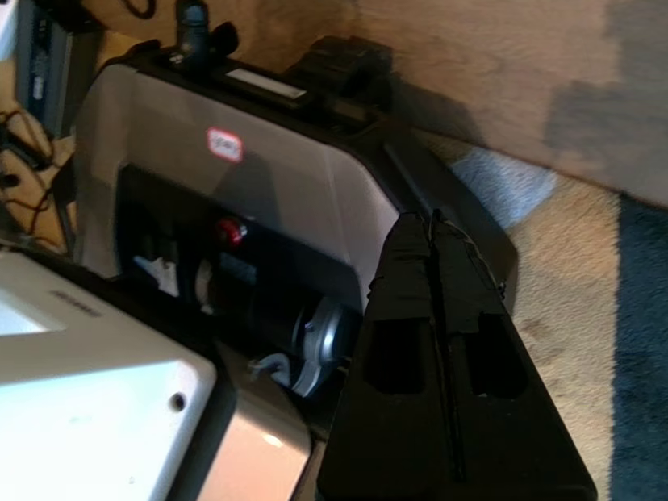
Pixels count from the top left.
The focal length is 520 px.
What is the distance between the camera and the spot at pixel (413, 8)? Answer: 53.3 cm
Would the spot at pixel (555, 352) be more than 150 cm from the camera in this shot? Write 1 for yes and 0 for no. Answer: 0
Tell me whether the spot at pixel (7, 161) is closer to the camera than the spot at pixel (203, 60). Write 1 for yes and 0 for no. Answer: 0
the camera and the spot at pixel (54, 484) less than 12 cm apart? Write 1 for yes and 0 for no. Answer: 0
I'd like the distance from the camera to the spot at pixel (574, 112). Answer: 49.9 cm
